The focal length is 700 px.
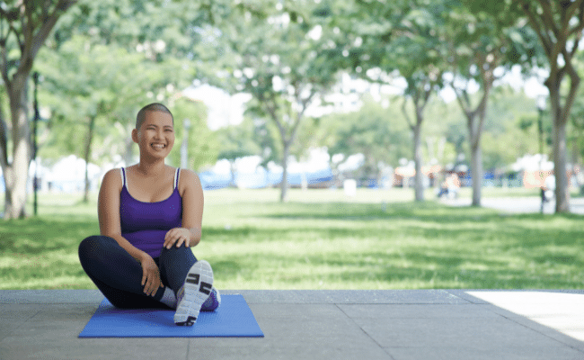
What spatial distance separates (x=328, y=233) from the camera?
14977 millimetres

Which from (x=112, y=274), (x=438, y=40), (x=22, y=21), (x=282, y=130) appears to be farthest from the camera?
(x=282, y=130)

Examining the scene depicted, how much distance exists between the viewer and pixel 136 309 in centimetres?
486

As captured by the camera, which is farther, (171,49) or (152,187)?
(171,49)

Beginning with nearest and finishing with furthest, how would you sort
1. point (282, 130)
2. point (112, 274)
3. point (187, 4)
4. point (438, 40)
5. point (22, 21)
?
point (112, 274) < point (22, 21) < point (438, 40) < point (187, 4) < point (282, 130)

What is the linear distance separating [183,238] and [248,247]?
24.8ft

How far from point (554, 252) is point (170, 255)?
870 centimetres

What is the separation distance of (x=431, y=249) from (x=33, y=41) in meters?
10.5

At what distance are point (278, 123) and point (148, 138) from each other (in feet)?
102

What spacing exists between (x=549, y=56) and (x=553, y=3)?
58.8 inches

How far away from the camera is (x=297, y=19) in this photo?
13.5 metres

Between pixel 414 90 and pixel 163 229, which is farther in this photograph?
pixel 414 90

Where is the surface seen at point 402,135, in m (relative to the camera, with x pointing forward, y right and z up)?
(74.81, 11.77, 4.76)

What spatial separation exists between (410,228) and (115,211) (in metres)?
12.6

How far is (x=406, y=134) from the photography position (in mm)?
74938

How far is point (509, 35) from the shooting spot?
1970 centimetres

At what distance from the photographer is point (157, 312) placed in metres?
4.76

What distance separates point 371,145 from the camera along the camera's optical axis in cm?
7606

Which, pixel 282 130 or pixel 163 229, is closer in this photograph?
pixel 163 229

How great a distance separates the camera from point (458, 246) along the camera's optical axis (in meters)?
12.5

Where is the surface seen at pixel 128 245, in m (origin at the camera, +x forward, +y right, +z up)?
(4.54, -1.06, -0.42)

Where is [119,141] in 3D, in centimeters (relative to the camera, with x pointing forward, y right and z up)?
(5234, -1294, 286)

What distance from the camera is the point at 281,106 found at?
3622 cm
